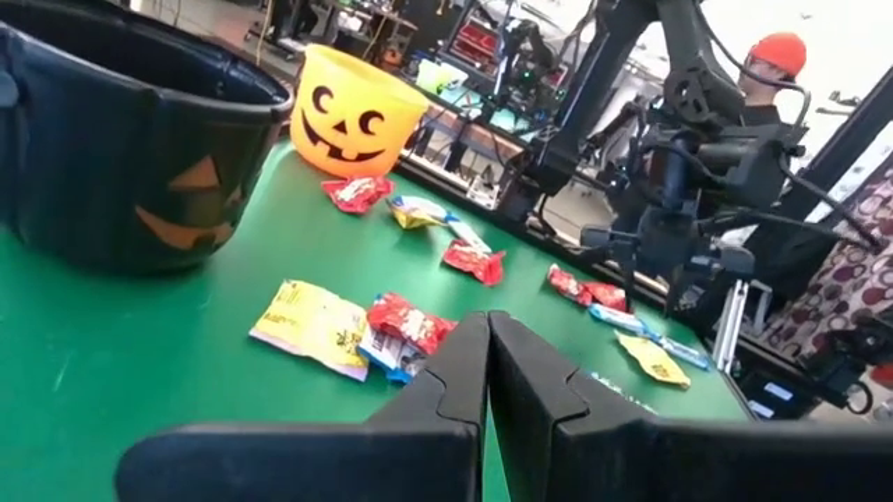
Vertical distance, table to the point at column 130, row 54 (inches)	4.1
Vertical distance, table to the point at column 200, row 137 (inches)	4.6
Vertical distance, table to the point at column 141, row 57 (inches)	4.1
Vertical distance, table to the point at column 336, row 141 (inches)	1.9
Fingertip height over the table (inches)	6.5
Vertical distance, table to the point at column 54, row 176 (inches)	2.8
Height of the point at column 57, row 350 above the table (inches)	0.0
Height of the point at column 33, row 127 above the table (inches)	3.7
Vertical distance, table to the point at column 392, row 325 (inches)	1.0
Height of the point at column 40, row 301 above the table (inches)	0.0
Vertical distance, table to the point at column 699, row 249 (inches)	5.9
